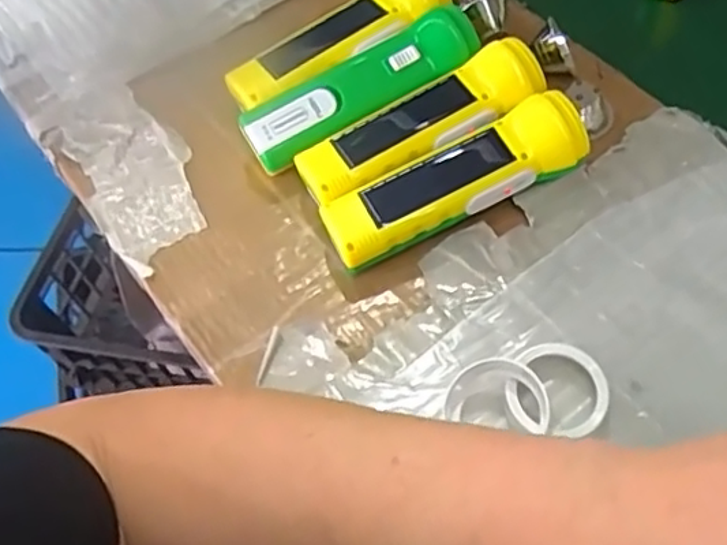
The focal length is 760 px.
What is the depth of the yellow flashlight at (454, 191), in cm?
45.4
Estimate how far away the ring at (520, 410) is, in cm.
38.9
